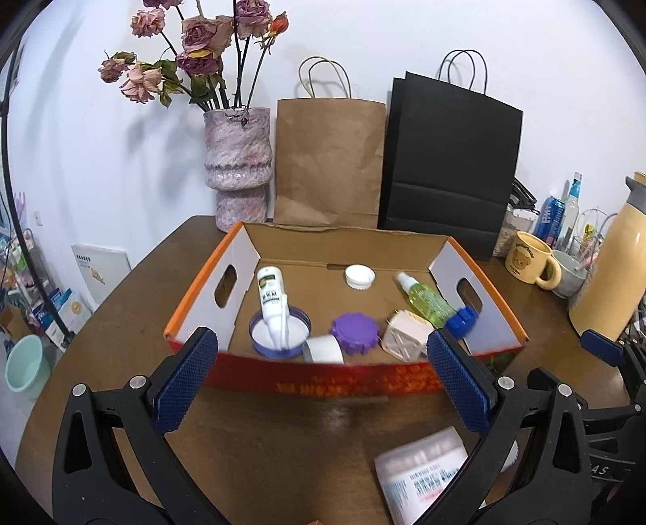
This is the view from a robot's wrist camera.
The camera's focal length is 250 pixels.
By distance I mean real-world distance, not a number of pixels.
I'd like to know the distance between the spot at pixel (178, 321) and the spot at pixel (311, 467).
Around 160 mm, point to point.
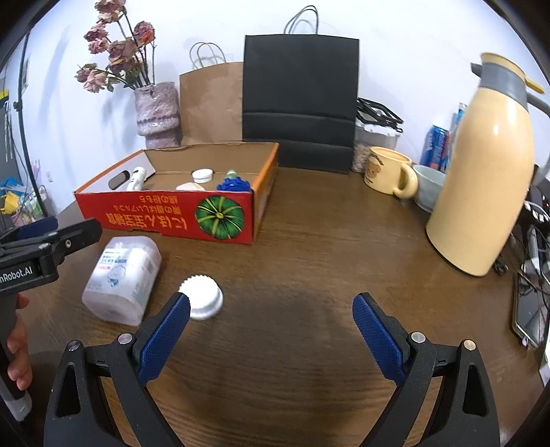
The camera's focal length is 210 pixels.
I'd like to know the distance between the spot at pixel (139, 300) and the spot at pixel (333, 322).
Around 170 mm, point to point.
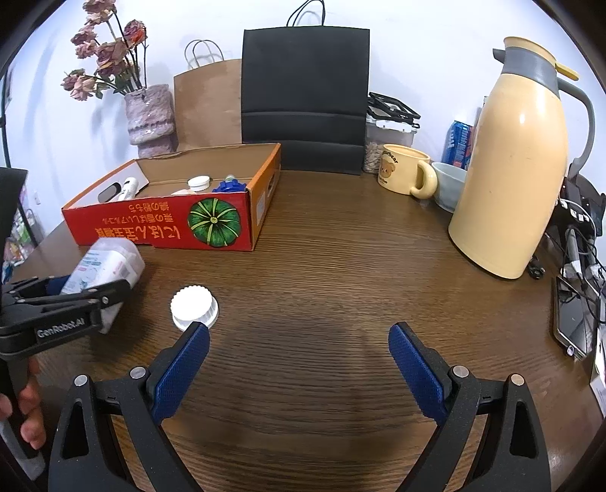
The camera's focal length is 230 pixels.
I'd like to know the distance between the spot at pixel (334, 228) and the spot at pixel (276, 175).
Around 137 mm, point to point.
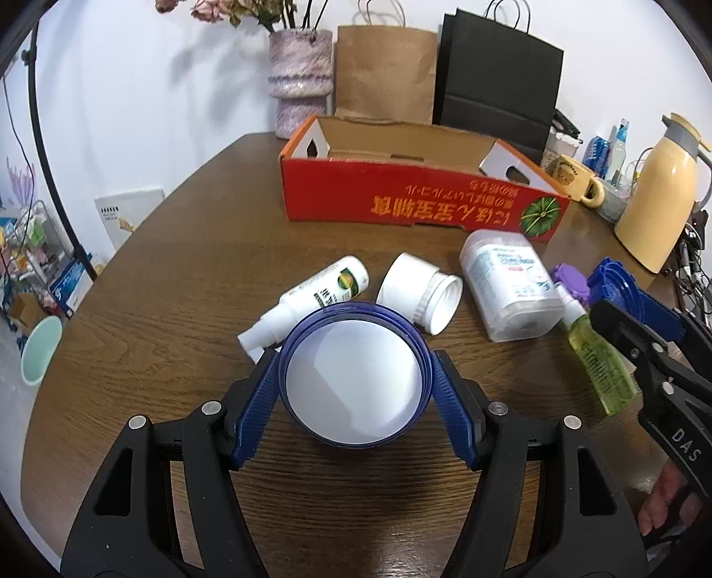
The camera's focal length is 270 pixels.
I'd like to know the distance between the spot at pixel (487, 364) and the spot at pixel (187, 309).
Around 225 mm, point to point.
